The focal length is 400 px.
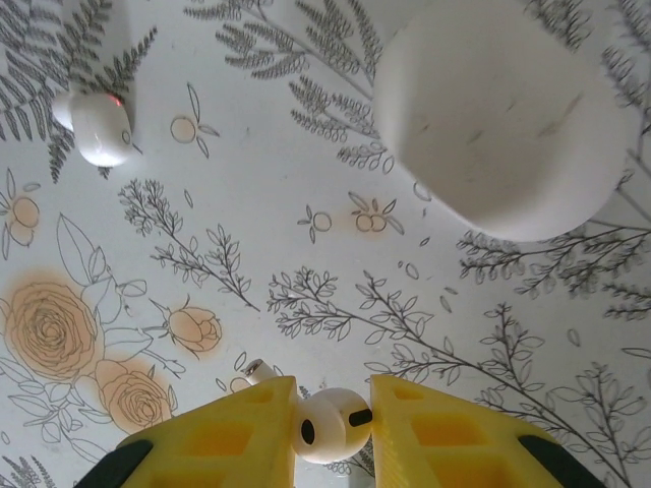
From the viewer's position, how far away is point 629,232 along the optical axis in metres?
0.107

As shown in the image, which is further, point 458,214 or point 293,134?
point 293,134

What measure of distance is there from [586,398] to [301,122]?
118 millimetres

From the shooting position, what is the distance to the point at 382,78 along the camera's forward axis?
3.47 inches

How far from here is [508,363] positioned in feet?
0.390

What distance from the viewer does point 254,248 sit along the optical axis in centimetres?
12.6

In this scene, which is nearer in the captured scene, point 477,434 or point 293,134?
point 477,434

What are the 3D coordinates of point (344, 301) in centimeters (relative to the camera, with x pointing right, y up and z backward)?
(0.5, -1.8, -12.4)

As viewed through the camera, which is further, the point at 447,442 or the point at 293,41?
the point at 293,41

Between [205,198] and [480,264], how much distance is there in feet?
0.283

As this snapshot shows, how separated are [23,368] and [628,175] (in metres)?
0.212

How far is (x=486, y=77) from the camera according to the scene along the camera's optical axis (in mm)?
83

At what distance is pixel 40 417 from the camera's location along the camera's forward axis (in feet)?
0.499

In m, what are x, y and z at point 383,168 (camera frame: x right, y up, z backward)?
(0.016, 0.022, -0.115)

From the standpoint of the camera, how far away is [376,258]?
0.394 ft

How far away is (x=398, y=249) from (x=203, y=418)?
0.071 m

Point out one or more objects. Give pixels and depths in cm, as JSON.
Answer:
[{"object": "pale pebble", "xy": [504, 112], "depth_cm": 8.3}, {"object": "earbud", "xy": [330, 427], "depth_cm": 8.4}]

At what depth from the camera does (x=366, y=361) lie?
126 mm
